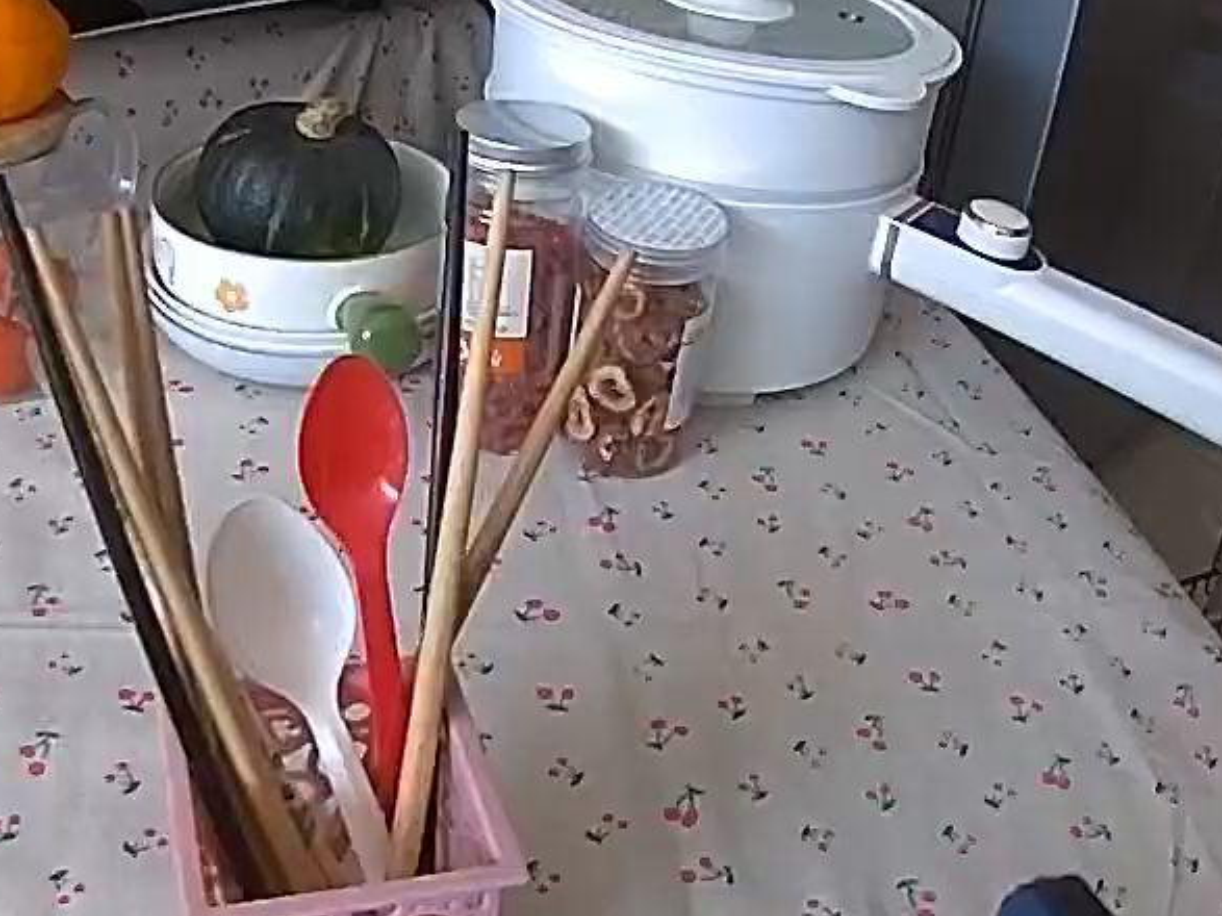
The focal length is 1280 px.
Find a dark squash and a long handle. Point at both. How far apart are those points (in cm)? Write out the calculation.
Dark squash: pixel (296, 240), depth ~ 56.5 cm
Long handle: pixel (1110, 340), depth ~ 50.3 cm
Gap in the image plane ~ 36.1 cm
Depth gap = 56.5 - 50.3 = 6.2 cm
Straight-line distance = sqrt(gap in the image plane**2 + depth gap**2) = sqrt(36.1**2 + 6.2**2) = 36.6 cm
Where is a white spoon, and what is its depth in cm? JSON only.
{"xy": [296, 615], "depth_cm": 31.3}
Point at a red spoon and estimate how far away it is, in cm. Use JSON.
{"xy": [369, 521], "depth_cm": 30.6}
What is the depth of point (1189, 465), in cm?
112.2
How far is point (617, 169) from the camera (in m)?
0.534
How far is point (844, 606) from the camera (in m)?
0.503
